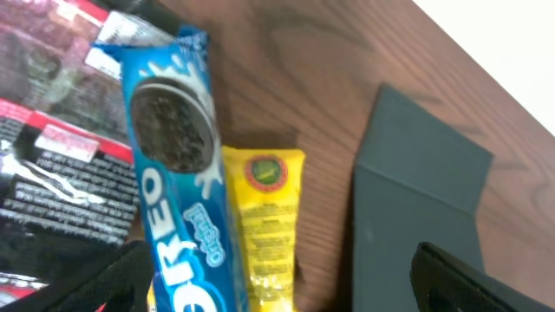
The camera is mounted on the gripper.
(1) Could you tell me how far to the left or right the yellow packet seen at x=263, y=170 is from the fingers?
Solution: 1.0 cm left
(2) Which direction and how far sideways to align the fingertips with the Oreo pack seen at x=174, y=135?
Solution: 4.8 cm left
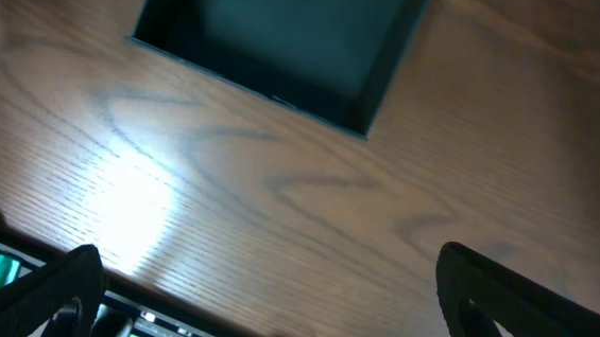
(3) Could you tell me how far to the left or right the dark container seen at x=292, y=23 is from the fingers?
Solution: 2.5 cm right
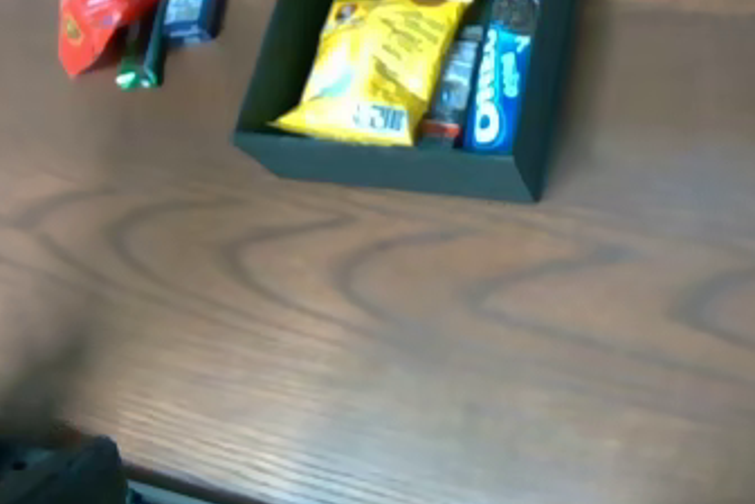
(4) Could you tell me how far to the left or right the blue packet seen at x=493, y=113 is from the fingers?
Solution: 1.3 cm right
